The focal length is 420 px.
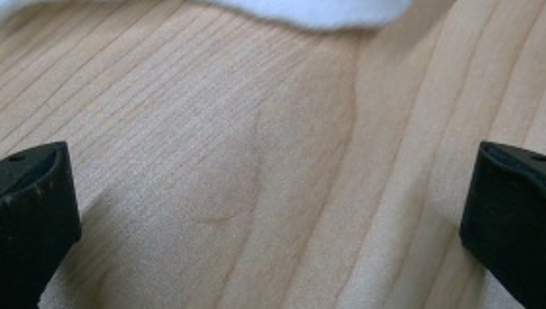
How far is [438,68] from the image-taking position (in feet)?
0.394

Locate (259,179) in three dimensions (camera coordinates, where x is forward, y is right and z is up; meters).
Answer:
(0.102, -0.004, -0.006)

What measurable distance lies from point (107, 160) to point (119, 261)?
2.5 cm

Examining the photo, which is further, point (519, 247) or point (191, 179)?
point (191, 179)

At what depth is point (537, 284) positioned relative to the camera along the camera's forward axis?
0.244 ft

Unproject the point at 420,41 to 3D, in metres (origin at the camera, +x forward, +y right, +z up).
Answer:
(0.124, 0.041, 0.032)

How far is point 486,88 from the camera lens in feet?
0.388

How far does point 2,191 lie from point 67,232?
0.019 m

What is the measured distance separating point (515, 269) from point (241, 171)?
5.9 cm

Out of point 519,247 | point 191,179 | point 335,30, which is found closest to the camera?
point 519,247

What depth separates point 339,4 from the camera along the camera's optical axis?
0.128m

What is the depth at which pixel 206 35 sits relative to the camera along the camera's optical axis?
0.392 feet

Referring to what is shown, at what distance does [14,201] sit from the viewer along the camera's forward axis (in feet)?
0.208

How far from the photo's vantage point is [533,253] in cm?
7.4

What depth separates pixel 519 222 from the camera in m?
0.077

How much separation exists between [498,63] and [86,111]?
112mm

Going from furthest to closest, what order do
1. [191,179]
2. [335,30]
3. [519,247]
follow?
[335,30]
[191,179]
[519,247]

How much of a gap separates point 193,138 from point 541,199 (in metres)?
0.073

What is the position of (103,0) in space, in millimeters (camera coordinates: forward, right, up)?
(122, -50, 45)

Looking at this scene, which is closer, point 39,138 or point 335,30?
point 39,138

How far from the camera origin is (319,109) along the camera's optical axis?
0.111 meters
